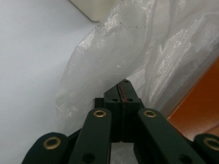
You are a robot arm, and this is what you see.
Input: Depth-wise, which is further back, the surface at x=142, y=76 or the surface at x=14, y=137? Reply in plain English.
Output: The surface at x=142, y=76.
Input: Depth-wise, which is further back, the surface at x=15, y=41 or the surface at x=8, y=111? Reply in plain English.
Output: The surface at x=15, y=41.
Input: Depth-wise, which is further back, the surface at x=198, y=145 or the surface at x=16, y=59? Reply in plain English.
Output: The surface at x=16, y=59.
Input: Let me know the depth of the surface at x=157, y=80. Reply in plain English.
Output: 12.4 cm, roughly.
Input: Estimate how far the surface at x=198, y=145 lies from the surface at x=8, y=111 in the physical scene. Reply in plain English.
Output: About 11.6 cm apart.
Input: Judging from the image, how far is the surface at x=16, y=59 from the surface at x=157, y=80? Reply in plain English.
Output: It comes to 12.3 cm.
